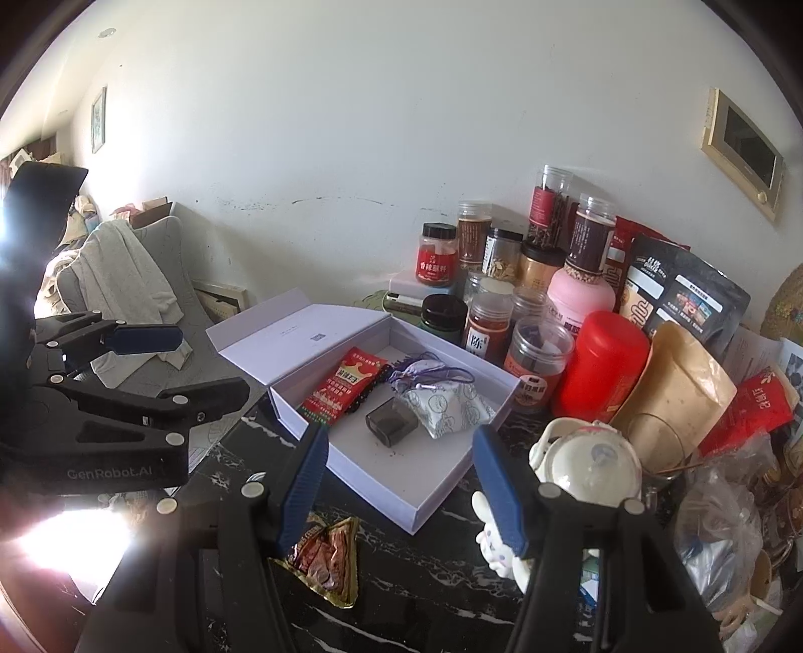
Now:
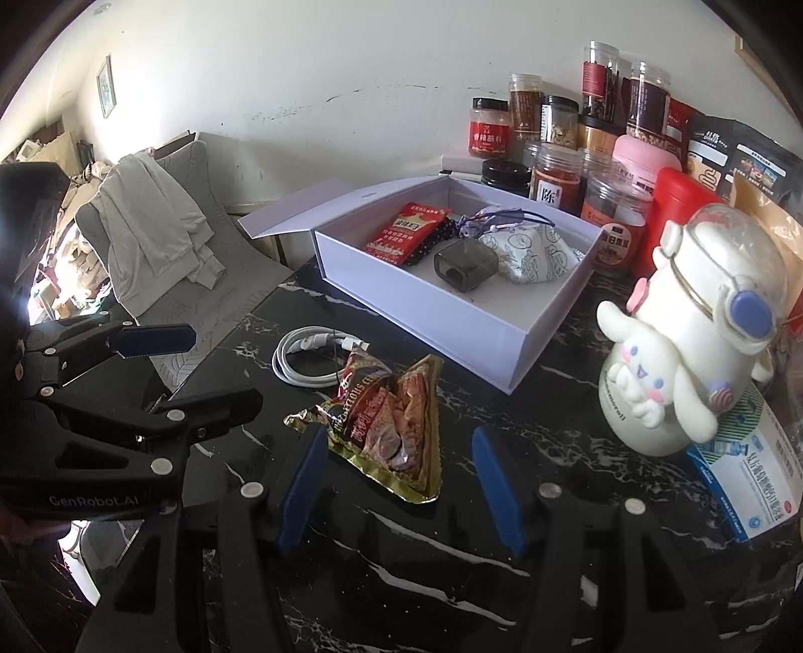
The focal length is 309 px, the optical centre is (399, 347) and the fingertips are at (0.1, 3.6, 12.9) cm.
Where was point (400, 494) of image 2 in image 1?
[331, 600]
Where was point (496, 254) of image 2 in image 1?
[417, 413]
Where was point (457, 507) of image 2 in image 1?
[370, 609]
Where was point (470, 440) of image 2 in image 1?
[380, 567]
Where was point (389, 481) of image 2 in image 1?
[324, 593]
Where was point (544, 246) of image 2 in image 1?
[461, 403]
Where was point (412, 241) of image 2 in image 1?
[350, 395]
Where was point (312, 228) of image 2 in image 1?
[267, 384]
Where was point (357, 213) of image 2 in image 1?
[305, 367]
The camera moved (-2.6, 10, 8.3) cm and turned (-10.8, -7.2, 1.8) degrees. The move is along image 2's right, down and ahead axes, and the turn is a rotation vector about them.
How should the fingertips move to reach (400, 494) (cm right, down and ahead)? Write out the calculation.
Same point in image 1: (331, 600)
Lens distortion: too large to triangulate
Depth ~ 15.4 cm
Right of the camera ~ 0.0 cm
Down from the camera ~ 7.9 cm
From the fingertips = (right, down, depth) - fingertips = (0.0, 7.9, 15.4) - (0.1, 3.6, 12.9) = (-0.1, 4.3, 2.5) cm
Is that point where the fingertips would close? no
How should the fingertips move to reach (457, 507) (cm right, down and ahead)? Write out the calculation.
Same point in image 1: (370, 609)
Lens distortion: too large to triangulate
Depth ~ 16.5 cm
Right of the camera ~ 3.5 cm
Down from the camera ~ 9.6 cm
From the fingertips = (right, down, depth) - fingertips = (3.5, 9.6, 16.5) - (0.1, 3.6, 12.9) = (3.4, 6.0, 3.6) cm
Is that point where the fingertips would close? no
